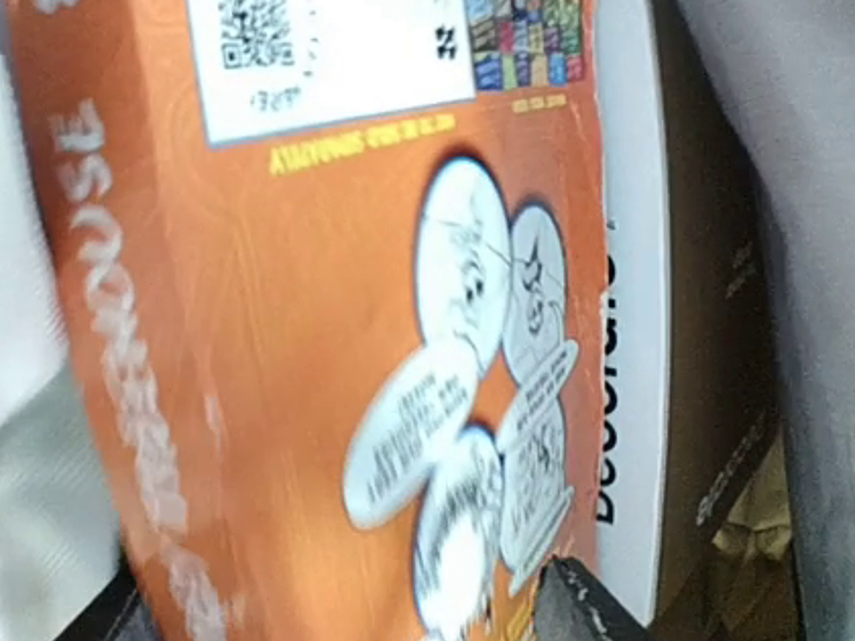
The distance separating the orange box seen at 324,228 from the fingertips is 5 cm.
